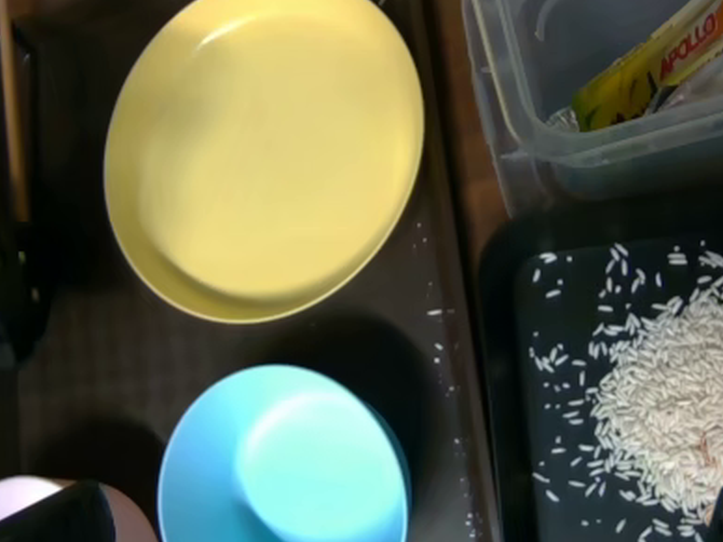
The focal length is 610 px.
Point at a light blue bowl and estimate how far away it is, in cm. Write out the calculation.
Position in the image: (282, 474)
Edges: (159, 507), (407, 507)
Span in pixels = 407 - 159 = 248 px
Physical span ≈ 11.3 cm
Distance = focal length · physical span / span in pixels = 610 · 11.3 / 248 = 27.8 cm
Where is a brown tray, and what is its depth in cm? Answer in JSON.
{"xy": [129, 358], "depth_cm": 34.2}
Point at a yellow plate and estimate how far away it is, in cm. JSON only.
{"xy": [265, 140], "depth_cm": 32.6}
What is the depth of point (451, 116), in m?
0.29
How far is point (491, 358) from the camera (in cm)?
27.3
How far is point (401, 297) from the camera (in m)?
0.30
